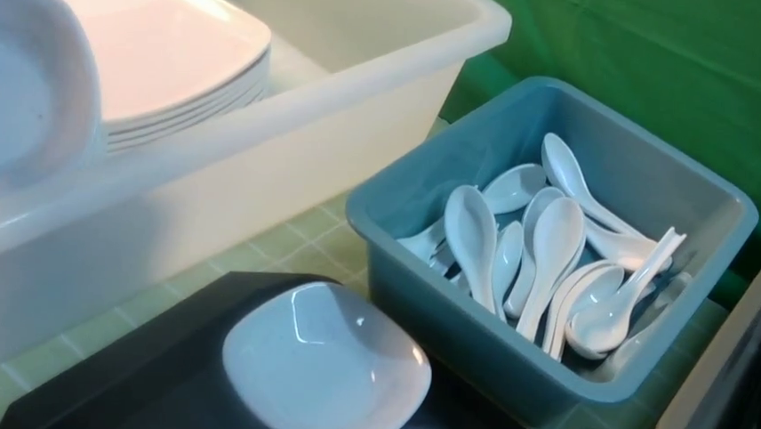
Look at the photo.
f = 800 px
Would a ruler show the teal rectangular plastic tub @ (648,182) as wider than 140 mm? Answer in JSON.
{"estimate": true}
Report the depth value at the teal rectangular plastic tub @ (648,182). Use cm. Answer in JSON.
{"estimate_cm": 65.6}
